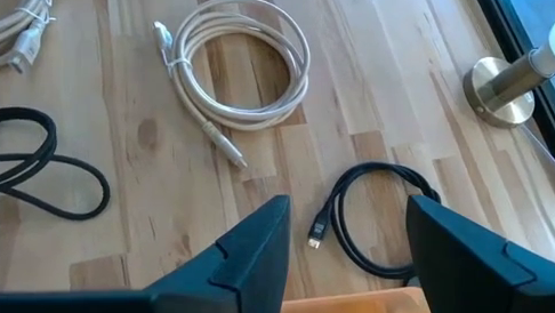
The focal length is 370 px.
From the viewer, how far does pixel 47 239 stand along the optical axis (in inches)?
12.18

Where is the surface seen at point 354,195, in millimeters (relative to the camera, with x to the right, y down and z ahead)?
(79, 40, 372)

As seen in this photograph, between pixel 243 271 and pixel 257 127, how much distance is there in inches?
12.02

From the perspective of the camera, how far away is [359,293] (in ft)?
1.117

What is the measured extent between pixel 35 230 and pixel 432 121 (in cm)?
40.1

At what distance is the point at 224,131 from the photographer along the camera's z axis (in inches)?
14.45

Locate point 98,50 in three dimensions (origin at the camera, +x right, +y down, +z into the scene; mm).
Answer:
(-170, -102, 372)

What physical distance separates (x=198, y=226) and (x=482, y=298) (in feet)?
0.958

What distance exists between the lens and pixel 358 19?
0.455 metres

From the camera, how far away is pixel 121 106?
357 mm

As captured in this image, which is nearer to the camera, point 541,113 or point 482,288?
point 482,288

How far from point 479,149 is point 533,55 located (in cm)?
12.2

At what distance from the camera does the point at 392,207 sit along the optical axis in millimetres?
376

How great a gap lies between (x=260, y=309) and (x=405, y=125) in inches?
14.93

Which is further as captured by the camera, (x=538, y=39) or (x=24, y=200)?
(x=538, y=39)

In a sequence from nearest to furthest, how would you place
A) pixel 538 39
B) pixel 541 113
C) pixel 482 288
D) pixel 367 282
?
pixel 482 288
pixel 367 282
pixel 541 113
pixel 538 39

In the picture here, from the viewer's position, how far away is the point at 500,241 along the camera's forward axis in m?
0.070

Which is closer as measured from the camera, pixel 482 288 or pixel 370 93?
pixel 482 288

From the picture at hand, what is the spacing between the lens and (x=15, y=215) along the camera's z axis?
0.311 meters

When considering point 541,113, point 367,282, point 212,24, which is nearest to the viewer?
point 367,282

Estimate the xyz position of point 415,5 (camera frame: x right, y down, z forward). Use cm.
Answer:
(19.0, -20.9, 48.6)

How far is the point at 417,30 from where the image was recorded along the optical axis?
47.1 centimetres

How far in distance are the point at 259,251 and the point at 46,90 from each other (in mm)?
350
